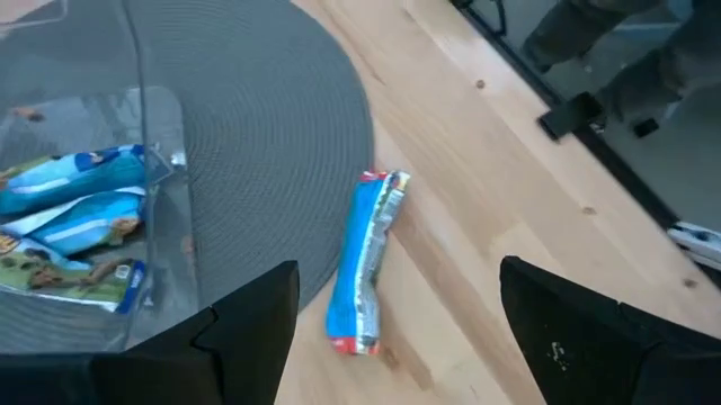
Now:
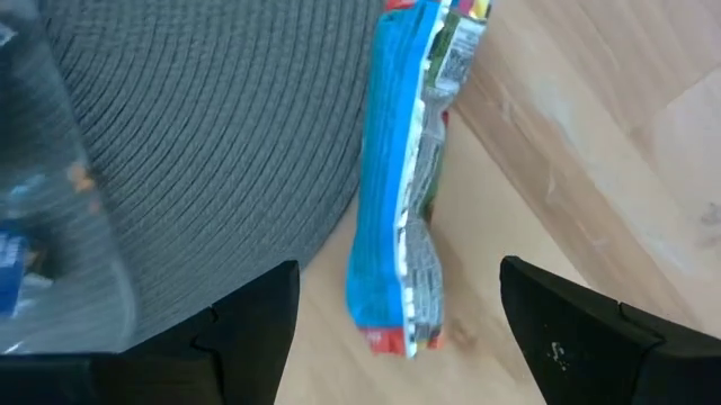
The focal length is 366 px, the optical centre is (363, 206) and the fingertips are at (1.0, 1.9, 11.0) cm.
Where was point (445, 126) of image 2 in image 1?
[386, 237]
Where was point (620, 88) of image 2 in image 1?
[473, 227]
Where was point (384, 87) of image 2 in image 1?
[356, 216]
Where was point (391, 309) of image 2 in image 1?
[350, 326]
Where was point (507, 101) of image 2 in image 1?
[418, 229]
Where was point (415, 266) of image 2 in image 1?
[365, 301]
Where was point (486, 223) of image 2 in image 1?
[405, 292]
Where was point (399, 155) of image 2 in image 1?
[360, 247]
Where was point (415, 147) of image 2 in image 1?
[368, 243]
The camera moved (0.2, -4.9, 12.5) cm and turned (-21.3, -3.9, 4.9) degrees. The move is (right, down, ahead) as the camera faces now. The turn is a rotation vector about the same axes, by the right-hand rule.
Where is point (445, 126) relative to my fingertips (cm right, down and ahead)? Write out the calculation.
Same point in image 1: (386, 237)
Lens distortion: small
Corrected for the turn = (386, 237) rotated by (21.3, 3.9, -4.9) degrees = (409, 94)
Parallax in x = 409 − 445 = -36 px
Pixels from centre = 409 − 363 = 46 px
Depth = (focal length × move right − pixels from centre × move ahead) / parallax = (366 × 0.2 − 46 × 12.5) / (-36) = (73.2 − 575) / (-36) = -501.8 / (-36) = 13.9 cm
Right of the camera = (x − centre x) × depth / focal length = (445 − 363) × 13.9 / 366 = 3.1 cm
Down from the camera = (y − centre y) × depth / focal length = (126 − 206) × 13.9 / 366 = -3.0 cm
From the fingertips = (right, down, depth) − fingertips = (3.1, -3.0, 13.9) − (1.0, 1.9, 11.0) = (2.1, -4.9, 2.9) cm
Is that point where the fingertips would close? no
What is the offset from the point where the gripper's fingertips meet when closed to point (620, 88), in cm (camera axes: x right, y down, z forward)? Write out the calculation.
Same point in image 1: (473, 227)
Lens distortion: small
Corrected for the turn = (473, 227) rotated by (21.3, 3.9, -4.9) degrees = (503, 74)
Parallax in x = 503 − 620 = -117 px
Pixels from centre = 503 − 363 = 140 px
Depth = (focal length × move right − pixels from centre × move ahead) / parallax = (366 × 0.2 − 140 × 12.5) / (-117) = (73.2 − 1750) / (-117) = -1676.8 / (-117) = 14.3 cm
Right of the camera ≈ 10.2 cm
Down from the camera ≈ -4.7 cm
From the fingertips = (right, down, depth) − fingertips = (10.2, -4.7, 14.3) − (1.0, 1.9, 11.0) = (9.2, -6.6, 3.3) cm
Is that point where the fingertips would close? no
